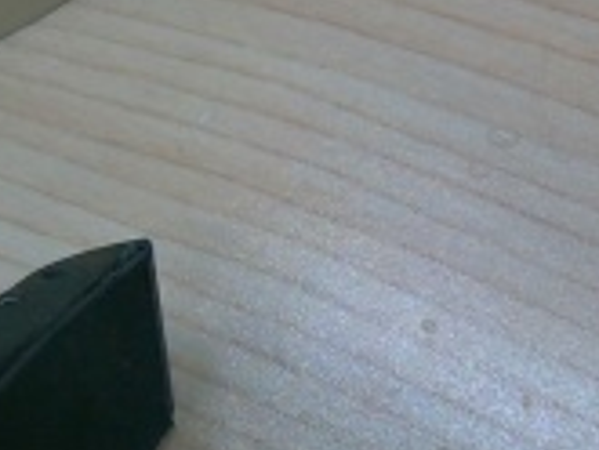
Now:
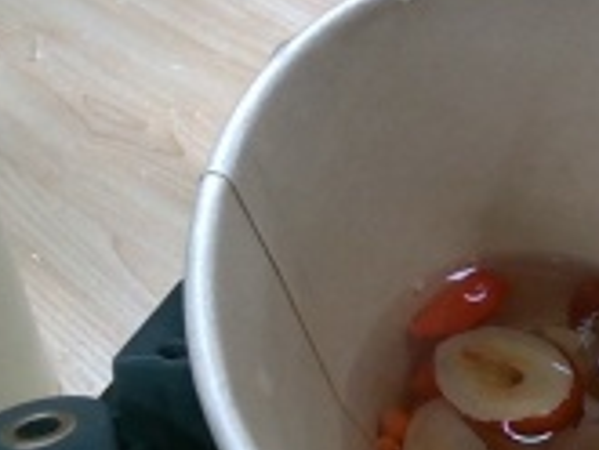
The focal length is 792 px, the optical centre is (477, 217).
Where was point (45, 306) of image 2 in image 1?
out of view
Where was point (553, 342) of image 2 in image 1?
out of view
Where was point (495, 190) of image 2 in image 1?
out of view
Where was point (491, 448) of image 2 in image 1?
out of view
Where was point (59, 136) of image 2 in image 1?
out of view
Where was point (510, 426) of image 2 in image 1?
out of view
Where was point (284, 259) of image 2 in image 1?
out of view
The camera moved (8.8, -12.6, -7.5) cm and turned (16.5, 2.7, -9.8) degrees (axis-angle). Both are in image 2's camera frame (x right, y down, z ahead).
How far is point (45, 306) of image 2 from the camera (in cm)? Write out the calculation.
Match in image 1: out of view, so can't triangulate
Depth ≈ 28.3 cm
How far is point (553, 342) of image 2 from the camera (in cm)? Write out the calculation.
Match in image 1: out of view, so can't triangulate
Depth ≈ 12.7 cm
